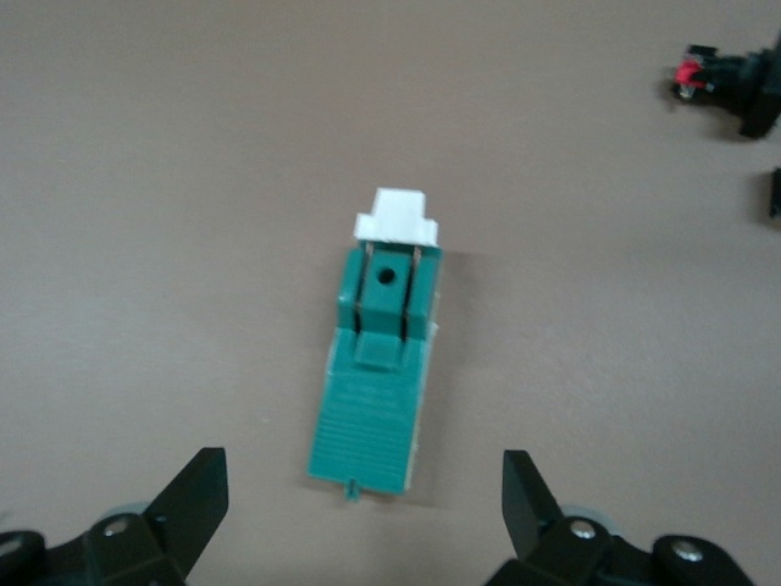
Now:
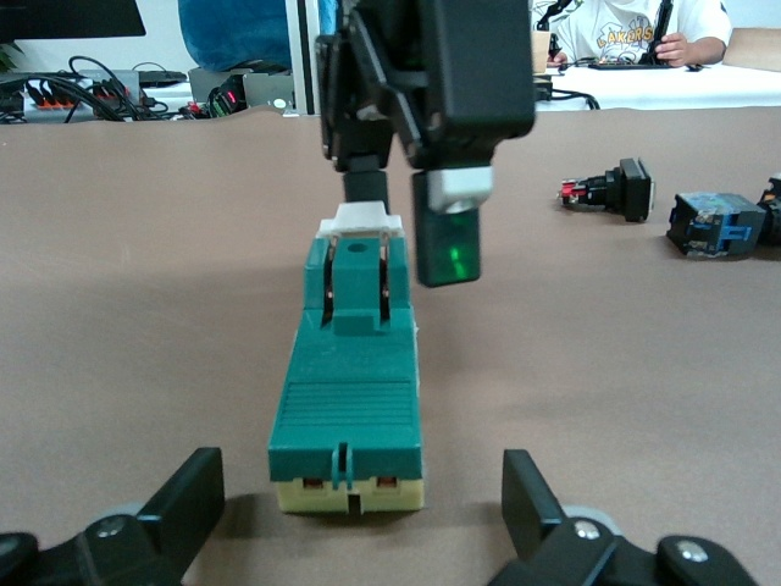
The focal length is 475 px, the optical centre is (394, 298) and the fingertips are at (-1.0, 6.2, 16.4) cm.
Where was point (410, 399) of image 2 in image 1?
[405, 449]
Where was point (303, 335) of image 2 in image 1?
[336, 359]
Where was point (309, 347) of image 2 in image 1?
[339, 377]
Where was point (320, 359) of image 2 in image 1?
[346, 393]
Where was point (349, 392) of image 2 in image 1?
[363, 433]
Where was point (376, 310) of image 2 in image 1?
[396, 338]
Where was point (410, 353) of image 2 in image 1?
[413, 397]
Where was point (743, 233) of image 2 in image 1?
out of view
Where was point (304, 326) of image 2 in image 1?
[337, 348]
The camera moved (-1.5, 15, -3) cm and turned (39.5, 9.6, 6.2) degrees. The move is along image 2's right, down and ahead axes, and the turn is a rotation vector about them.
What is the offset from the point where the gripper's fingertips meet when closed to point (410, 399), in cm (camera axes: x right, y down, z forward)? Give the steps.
In image 1: (405, 449)
Lens distortion: small
Corrected for the turn = (405, 449) rotated by (-39.5, -9.6, -6.2) degrees = (355, 1040)
Shift in y = 1040 − 399 = 641 px
Pixels from centre = 1040 − 298 = 742 px
Depth = (focal length × move down − pixels from centre × move ahead) ÷ shift = (475 × 15 − 742 × (-3)) ÷ 641 = (7125 − (-2226)) ÷ 641 = 9351 ÷ 641 = 14.6 cm
Right of the camera = (x − centre x) × depth ÷ focal length = (410 − 394) × 14.6 ÷ 475 = 0.5 cm
Down from the camera = (y − centre y) × depth ÷ focal length = (399 − 298) × 14.6 ÷ 475 = 3.1 cm
Offset = (right, down, depth) − fingertips = (0.5, 3.1, 14.6) − (-1.0, 6.2, 16.4) = (1.5, -3.1, -1.8) cm
Would closing now pinch that exact spot? no
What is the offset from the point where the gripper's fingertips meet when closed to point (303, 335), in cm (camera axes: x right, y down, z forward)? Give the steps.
In image 1: (336, 359)
Lens distortion: small
Corrected for the turn = (336, 359) rotated by (-39.5, -9.6, -6.2) degrees = (236, 837)
Shift in y = 837 − 335 = 502 px
Pixels from centre = 837 − 298 = 539 px
Depth = (focal length × move down − pixels from centre × move ahead) ÷ shift = (475 × 15 − 539 × (-3)) ÷ 502 = (7125 − (-1617)) ÷ 502 = 8742 ÷ 502 = 17.4 cm
Right of the camera = (x − centre x) × depth ÷ focal length = (303 − 394) × 17.4 ÷ 475 = -3.3 cm
Down from the camera = (y − centre y) × depth ÷ focal length = (335 − 298) × 17.4 ÷ 475 = 1.4 cm
Offset = (right, down, depth) − fingertips = (-3.3, 1.4, 17.4) − (-1.0, 6.2, 16.4) = (-2.3, -4.8, 1.0) cm
Would closing now pinch that exact spot? no
